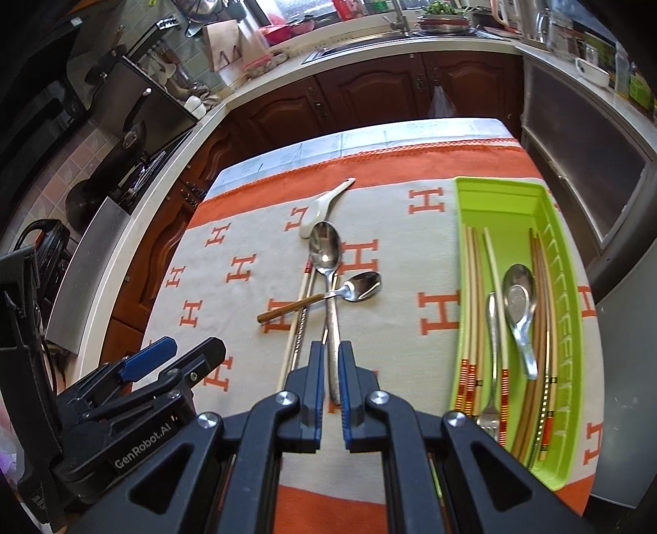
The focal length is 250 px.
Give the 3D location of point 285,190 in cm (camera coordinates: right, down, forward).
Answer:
(-7.5, -15.6, 40.1)

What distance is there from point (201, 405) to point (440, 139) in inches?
21.24

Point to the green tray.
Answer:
[569, 312]

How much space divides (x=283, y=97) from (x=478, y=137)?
2.272 ft

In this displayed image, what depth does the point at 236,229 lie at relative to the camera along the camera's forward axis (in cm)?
40.0

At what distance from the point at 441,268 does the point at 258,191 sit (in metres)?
0.351

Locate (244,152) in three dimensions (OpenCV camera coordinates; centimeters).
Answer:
(-33.0, -51.0, 84.8)

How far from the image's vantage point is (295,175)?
41.3 cm

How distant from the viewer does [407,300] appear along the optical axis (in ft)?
0.793

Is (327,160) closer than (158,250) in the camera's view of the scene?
Yes

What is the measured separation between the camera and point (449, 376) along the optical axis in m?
0.193

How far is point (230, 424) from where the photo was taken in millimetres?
69

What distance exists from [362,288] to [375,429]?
194 mm

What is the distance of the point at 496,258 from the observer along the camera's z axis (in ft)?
0.730

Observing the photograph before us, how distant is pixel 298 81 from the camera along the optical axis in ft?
2.101

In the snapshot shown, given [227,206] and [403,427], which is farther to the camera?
[227,206]

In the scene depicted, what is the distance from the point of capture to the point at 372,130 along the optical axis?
16.53 inches

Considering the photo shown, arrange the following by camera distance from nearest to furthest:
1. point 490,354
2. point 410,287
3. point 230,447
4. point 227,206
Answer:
point 230,447 → point 490,354 → point 410,287 → point 227,206
